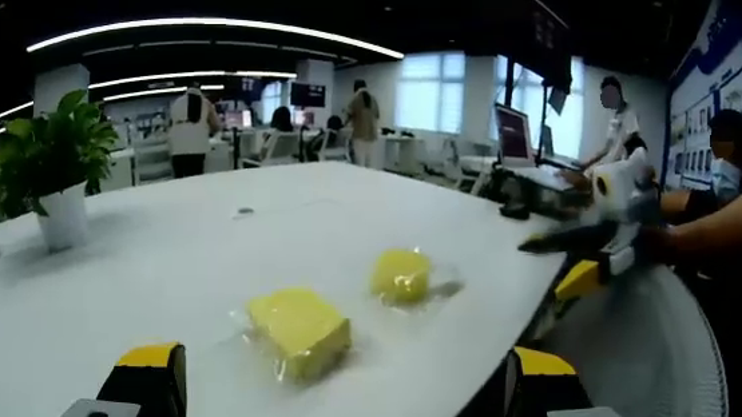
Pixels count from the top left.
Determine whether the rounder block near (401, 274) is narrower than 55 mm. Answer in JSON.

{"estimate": false}

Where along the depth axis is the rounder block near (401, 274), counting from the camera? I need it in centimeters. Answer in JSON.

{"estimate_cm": 33.3}

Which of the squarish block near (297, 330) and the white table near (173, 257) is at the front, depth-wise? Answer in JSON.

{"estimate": "squarish block"}

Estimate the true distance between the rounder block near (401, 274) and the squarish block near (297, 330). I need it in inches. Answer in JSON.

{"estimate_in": 6.0}

